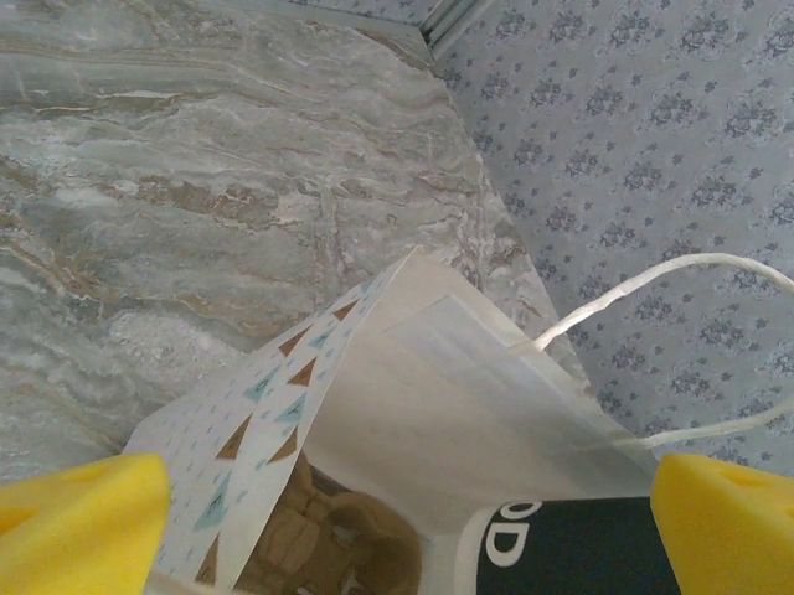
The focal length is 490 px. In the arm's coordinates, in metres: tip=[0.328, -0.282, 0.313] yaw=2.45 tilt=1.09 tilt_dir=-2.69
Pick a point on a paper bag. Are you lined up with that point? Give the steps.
Paper bag: pixel (442, 424)
Spot straight below the gripper: (117, 531)
Error right in the picture: about 0.115 m
Error up in the picture: about 0.051 m
Picture right, in the arm's axes = (cos(yaw), sin(yaw)) = (cos(2.45), sin(2.45)) = (-0.770, 0.638)
Picture up, in the arm's axes = (-sin(yaw), cos(yaw)) = (-0.638, -0.770)
Move = error right * picture right + error up * picture up = 0.115 * (-0.770, 0.638) + 0.051 * (-0.638, -0.770) = (-0.121, 0.034) m
Target = tip + move = (0.328, -0.282) + (-0.121, 0.034) = (0.207, -0.248) m
Length of the move = sqrt((-0.121)^2 + 0.034^2) = 0.126 m
Lined up (within 0.02 m)? 0.126 >= 0.02, so no
